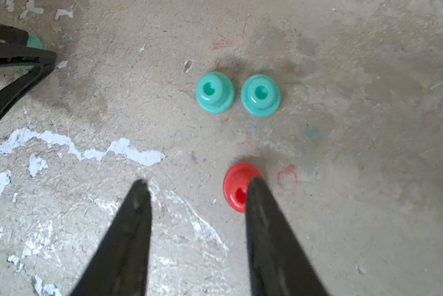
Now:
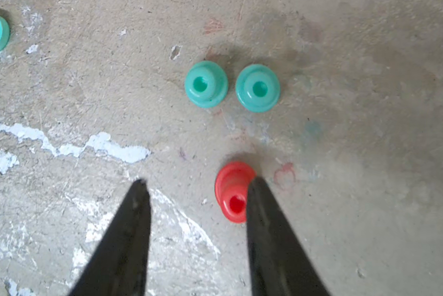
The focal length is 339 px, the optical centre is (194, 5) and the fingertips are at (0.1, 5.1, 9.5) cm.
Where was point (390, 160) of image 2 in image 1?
[383, 162]
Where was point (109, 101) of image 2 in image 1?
[128, 110]
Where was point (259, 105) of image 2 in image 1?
[261, 107]
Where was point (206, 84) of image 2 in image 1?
[214, 92]
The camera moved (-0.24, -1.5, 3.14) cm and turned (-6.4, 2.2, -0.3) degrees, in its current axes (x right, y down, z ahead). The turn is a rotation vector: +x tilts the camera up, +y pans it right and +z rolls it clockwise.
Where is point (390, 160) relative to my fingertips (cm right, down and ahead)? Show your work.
Same point in image 1: (383, 162)
Lens distortion: small
With the camera's turn undone = (383, 162) rotated by (6.4, -2.2, 0.3) degrees = (358, 116)
Parallax in y = 116 − 160 = -44 px
Pixels from centre = 116 − 5 = 111 px
Depth = (focal length × move down − pixels from centre × move ahead) ÷ parallax = (339 × (-1.5) − 111 × 3.14) ÷ (-44) = (-508.5 − 348.54) ÷ (-44) = -857.04 ÷ (-44) = 19.5 cm
Right of the camera ≈ 11.3 cm
Down from the camera ≈ 8.3 cm
From the fingertips = (right, down, depth) − fingertips = (11.3, 8.3, 19.5) − (0.1, 5.1, 9.5) = (11.2, 3.2, 10.0) cm
Would the fingertips close on that exact spot? no
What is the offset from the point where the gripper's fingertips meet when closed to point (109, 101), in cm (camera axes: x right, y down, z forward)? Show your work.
Same point in image 1: (128, 110)
Lens distortion: small
With the camera's turn undone = (128, 110) rotated by (6.4, -2.2, 0.3) degrees = (116, 70)
Parallax in y = 70 − 101 = -31 px
Pixels from centre = 70 − 5 = 65 px
Depth = (focal length × move down − pixels from centre × move ahead) ÷ parallax = (339 × (-1.5) − 65 × 3.14) ÷ (-31) = (-508.5 − 204.1) ÷ (-31) = -712.6 ÷ (-31) = 23.0 cm
Right of the camera ≈ -5.8 cm
Down from the camera ≈ 6.1 cm
From the fingertips = (right, down, depth) − fingertips = (-5.8, 6.1, 23.0) − (0.1, 5.1, 9.5) = (-5.9, 1.0, 13.5) cm
Would the fingertips close on that exact spot? no
